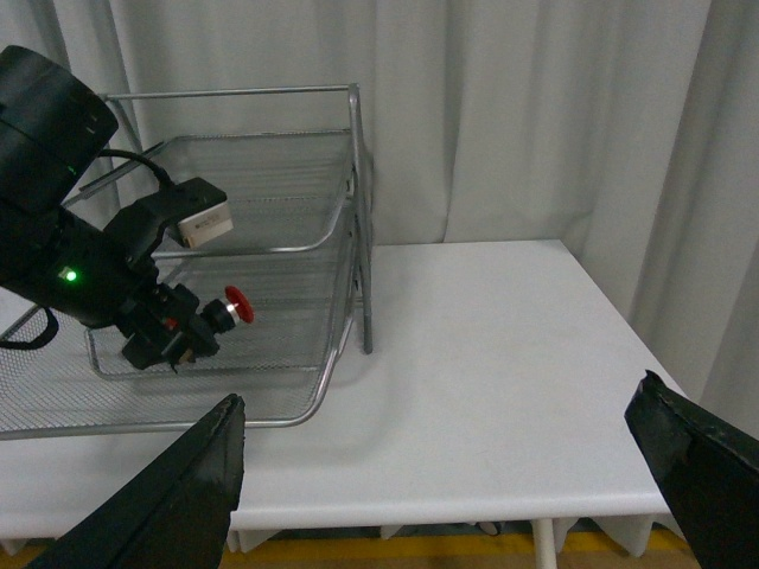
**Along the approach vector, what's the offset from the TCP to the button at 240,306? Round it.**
26 cm

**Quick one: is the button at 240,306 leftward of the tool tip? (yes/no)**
Yes

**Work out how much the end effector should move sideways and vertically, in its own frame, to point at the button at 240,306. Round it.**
13 cm to the left, then 14 cm down

